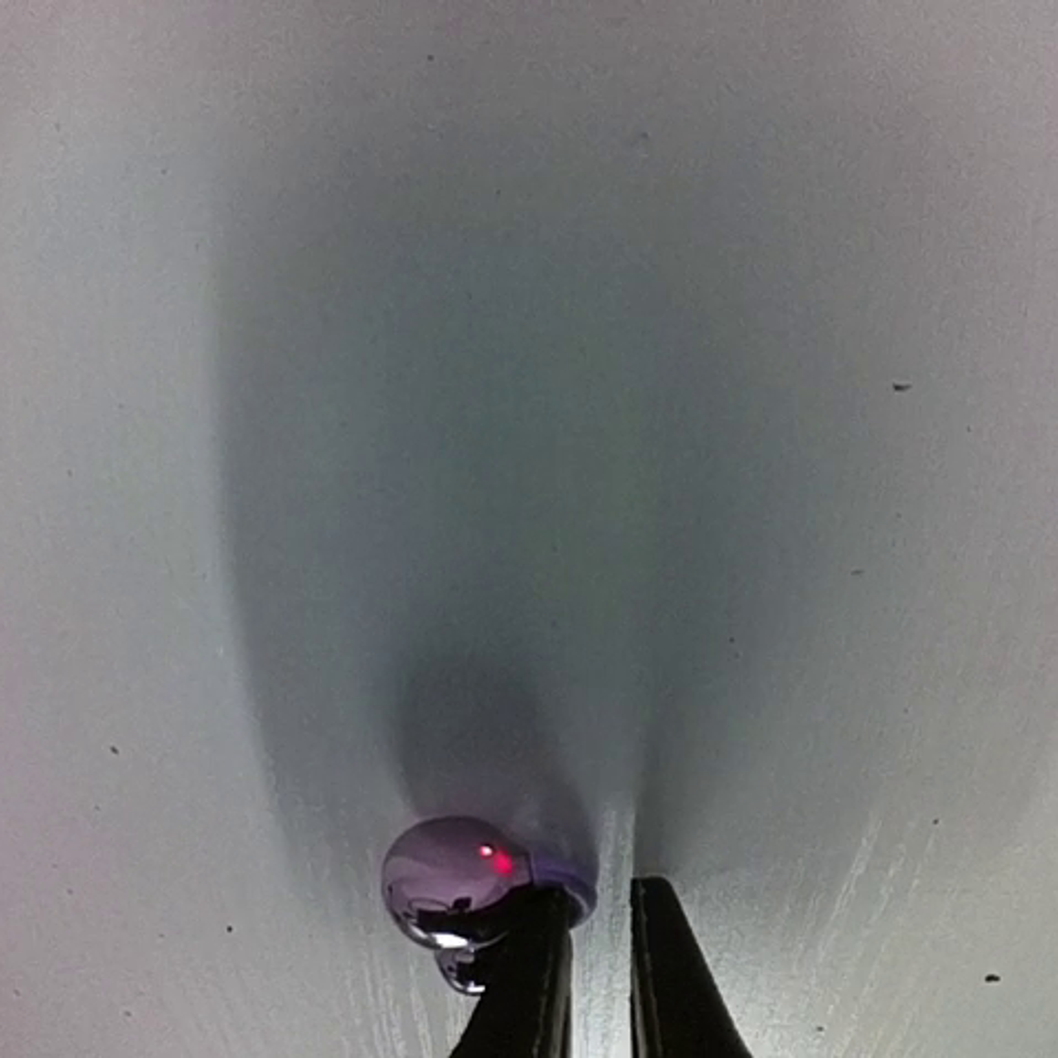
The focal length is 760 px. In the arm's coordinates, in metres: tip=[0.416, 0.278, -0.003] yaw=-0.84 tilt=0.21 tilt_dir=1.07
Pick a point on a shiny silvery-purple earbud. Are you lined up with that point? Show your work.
Shiny silvery-purple earbud: pixel (452, 876)
Going straight down, the gripper lands at: (602, 909)
Offset right in the image ≈ -0.019 m
Offset up in the image ≈ 0.010 m
Image right, in the arm's axes = (cos(yaw), sin(yaw)) = (cos(-0.84), sin(-0.84)) = (0.667, -0.745)
Image up, in the arm's axes = (-sin(yaw), cos(yaw)) = (0.745, 0.667)
Move = offset right × image right + offset up × image up = -0.019 × (0.667, -0.745) + 0.010 × (0.745, 0.667) = (-0.005, 0.021) m
Goal = tip + move = (0.416, 0.278) + (-0.005, 0.021) = (0.411, 0.299) m
Distance to move = √((-0.005)² + 0.021²) = 0.022 m
Lined up (within 0.02 m)? 0.022 ≥ 0.02, so no
